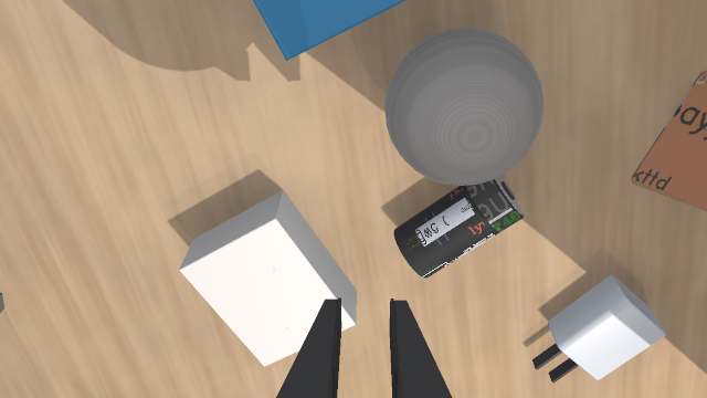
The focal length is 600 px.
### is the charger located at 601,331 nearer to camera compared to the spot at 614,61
no

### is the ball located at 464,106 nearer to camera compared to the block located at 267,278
yes

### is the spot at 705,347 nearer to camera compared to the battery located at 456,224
no

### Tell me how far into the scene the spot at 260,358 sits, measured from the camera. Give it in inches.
11.1 inches

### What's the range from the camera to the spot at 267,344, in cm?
27.7 centimetres

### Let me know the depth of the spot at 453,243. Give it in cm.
24.9 centimetres

